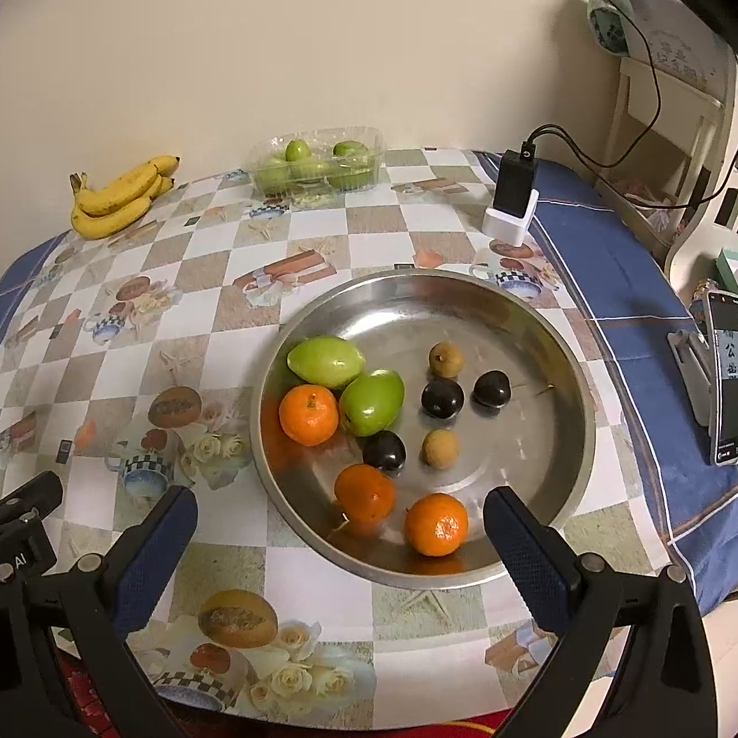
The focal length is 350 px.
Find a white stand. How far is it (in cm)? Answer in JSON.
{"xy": [502, 226], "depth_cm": 32.1}
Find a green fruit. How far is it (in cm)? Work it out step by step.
Position in the image: (372, 401)
Edge pixels: (340, 418), (403, 386)
Apparent size = √((403 − 340)² + (418 − 386)²) = 71 px
True size ≈ 4.6 cm
Distance from the camera = focal length × true size ÷ apparent size = 350 × 4.6 ÷ 71 = 22.7 cm
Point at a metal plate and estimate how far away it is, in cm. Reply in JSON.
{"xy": [536, 447], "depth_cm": 21.7}
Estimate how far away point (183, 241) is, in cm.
39.5
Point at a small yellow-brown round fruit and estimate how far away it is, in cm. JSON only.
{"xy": [445, 360], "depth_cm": 23.8}
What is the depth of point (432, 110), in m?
0.414
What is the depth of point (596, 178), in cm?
44.4
